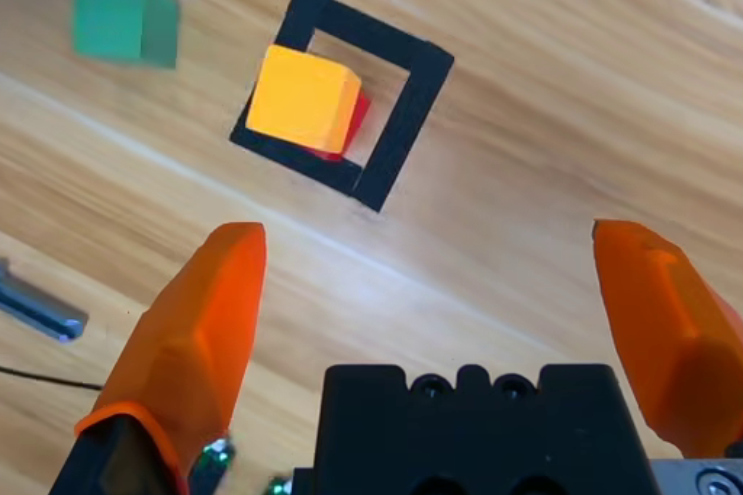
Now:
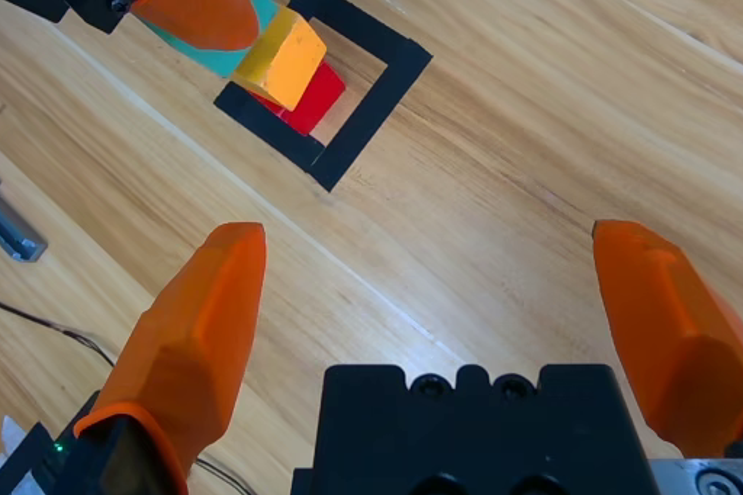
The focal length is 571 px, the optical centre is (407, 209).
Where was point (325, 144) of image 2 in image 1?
[363, 165]
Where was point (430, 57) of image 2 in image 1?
[452, 58]
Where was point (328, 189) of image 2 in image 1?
[377, 210]
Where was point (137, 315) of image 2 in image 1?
hidden
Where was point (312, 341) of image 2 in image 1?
[394, 356]
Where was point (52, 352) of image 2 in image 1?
hidden
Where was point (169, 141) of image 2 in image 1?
[190, 188]
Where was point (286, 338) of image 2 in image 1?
[367, 358]
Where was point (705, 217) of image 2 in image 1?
[737, 177]
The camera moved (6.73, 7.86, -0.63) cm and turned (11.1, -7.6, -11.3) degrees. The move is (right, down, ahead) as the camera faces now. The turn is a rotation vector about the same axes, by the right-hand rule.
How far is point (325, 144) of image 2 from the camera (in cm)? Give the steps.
Match in image 1: (363, 165)
Lens distortion: small
With the camera's turn undone = (363, 165) rotated by (-11.1, 7.6, 11.3) degrees = (437, 275)
Shift in y = 275 - 144 = 131 px
Pixels from centre = 275 - 209 = 66 px
Depth = (focal length * move down - pixels from centre * move ahead) / shift = (571 * 7.86 - 66 * (-0.63)) / 131 = (4488.06 - (-41.58)) / 131 = 4529.64 / 131 = 34.6 cm
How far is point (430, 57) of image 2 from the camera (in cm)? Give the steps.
Match in image 1: (452, 58)
Lens distortion: small
With the camera's turn undone = (452, 58) rotated by (-11.1, 7.6, 11.3) degrees = (545, 188)
Shift in y = 188 - 57 = 131 px
Pixels from centre = 188 - 209 = -21 px
Depth = (focal length * move down - pixels from centre * move ahead) / shift = (571 * 7.86 - (-21) * (-0.63)) / 131 = (4488.06 - 13.23) / 131 = 4474.83 / 131 = 34.2 cm
